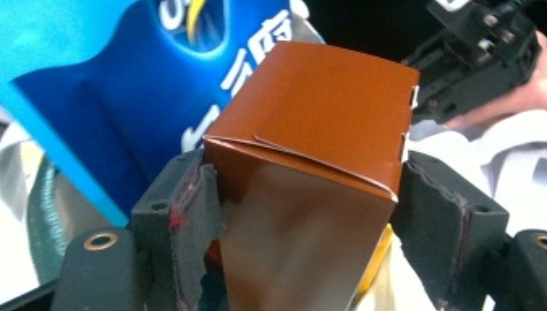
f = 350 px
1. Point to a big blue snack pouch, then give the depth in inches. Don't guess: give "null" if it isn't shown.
(91,68), 3.7 inches
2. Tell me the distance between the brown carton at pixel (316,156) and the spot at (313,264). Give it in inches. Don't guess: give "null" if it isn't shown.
1.5
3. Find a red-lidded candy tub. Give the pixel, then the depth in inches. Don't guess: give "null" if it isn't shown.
null
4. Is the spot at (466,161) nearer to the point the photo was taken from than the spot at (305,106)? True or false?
false
